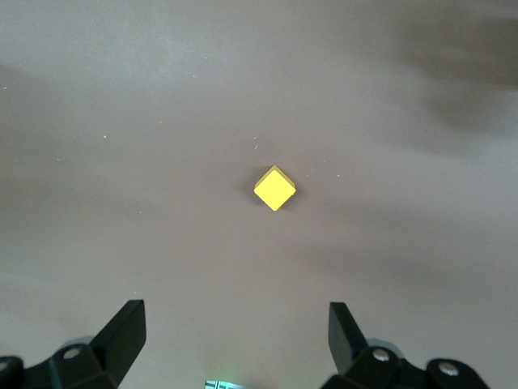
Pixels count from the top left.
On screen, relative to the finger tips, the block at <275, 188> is higher.
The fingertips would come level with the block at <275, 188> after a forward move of 344mm.
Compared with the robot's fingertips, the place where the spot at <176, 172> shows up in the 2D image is higher.
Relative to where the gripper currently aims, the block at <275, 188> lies 37mm to the right and 32mm up.
